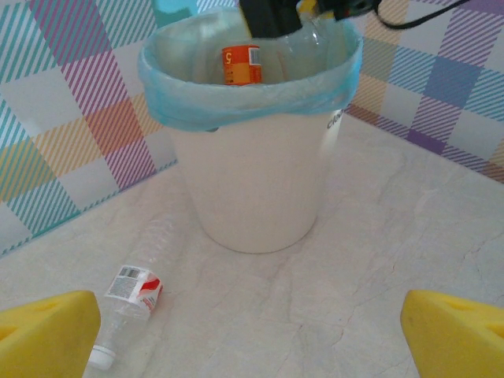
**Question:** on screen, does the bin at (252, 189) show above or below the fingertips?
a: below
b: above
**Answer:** b

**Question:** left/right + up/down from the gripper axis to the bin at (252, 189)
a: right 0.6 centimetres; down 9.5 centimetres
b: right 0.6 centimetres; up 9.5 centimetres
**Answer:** a

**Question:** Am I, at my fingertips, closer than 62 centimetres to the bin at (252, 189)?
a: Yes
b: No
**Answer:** a

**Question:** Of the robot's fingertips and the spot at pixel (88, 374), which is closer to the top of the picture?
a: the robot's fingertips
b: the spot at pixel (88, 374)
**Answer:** a

